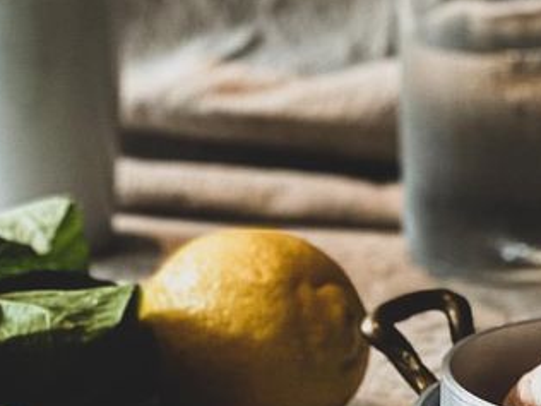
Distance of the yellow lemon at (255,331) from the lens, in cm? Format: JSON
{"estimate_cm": 108}
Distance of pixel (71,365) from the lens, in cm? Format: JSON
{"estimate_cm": 103}
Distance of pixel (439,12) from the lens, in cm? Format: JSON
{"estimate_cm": 133}
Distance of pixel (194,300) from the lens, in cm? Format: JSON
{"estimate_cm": 108}
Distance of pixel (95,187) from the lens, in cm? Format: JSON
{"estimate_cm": 132}
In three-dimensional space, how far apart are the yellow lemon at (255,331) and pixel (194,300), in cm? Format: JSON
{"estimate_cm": 2}
